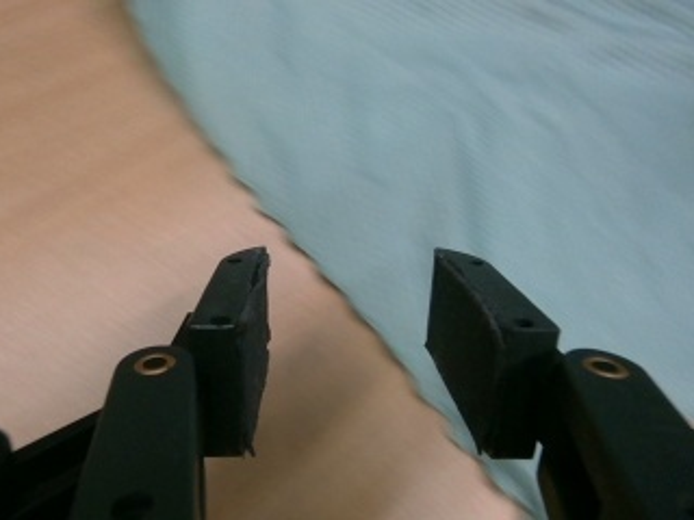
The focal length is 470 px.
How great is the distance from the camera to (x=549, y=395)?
0.245 ft

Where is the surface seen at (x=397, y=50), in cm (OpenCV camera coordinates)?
(1.9, -8.1, 18.3)

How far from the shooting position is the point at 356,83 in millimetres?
172

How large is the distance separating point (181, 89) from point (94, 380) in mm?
99

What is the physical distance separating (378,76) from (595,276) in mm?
101

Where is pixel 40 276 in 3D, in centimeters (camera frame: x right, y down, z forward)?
(-8.4, 0.4, 12.1)

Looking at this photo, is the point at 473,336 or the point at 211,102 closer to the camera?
the point at 473,336

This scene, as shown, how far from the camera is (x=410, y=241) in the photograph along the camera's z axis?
0.486 ft

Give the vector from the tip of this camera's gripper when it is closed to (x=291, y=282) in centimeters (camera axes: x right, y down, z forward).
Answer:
(-1.5, -0.1, 2.1)

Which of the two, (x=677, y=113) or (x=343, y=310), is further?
(x=677, y=113)

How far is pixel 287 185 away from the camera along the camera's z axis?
148 millimetres

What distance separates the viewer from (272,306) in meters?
0.130

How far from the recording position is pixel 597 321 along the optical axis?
5.86 inches

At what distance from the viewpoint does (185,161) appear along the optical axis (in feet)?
0.475

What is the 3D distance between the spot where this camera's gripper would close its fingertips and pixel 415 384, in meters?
0.036

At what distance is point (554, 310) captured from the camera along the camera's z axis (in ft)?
0.485

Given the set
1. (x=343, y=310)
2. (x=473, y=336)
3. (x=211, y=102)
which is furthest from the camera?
(x=211, y=102)

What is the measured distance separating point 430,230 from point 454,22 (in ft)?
0.330

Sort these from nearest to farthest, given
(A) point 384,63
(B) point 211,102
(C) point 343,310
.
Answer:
(C) point 343,310 < (B) point 211,102 < (A) point 384,63

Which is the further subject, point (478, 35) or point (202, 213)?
point (478, 35)

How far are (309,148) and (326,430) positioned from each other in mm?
89

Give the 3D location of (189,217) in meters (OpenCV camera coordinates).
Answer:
(-0.047, -0.013, 0.137)

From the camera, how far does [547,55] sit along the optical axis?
0.648ft

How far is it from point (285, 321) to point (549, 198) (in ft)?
0.326

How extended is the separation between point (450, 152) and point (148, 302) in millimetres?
110

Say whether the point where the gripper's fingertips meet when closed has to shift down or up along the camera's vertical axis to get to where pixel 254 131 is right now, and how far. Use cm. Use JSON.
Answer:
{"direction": "up", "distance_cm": 5.1}

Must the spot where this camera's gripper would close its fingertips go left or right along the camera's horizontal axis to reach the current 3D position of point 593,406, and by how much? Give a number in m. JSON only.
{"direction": "right", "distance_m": 0.032}
